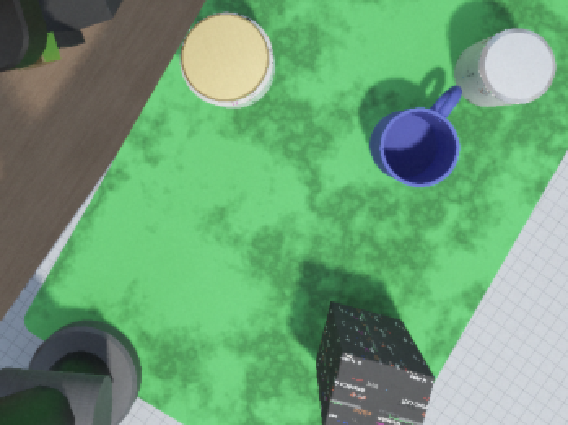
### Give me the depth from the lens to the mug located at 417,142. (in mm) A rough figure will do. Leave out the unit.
848

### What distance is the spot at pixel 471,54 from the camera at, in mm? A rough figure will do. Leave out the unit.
774

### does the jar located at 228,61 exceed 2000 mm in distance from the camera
No.

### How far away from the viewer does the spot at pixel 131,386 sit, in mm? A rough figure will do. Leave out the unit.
844

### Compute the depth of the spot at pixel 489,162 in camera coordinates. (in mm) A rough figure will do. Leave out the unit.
853

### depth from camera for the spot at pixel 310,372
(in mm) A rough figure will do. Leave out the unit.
877

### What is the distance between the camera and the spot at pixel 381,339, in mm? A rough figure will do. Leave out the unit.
757

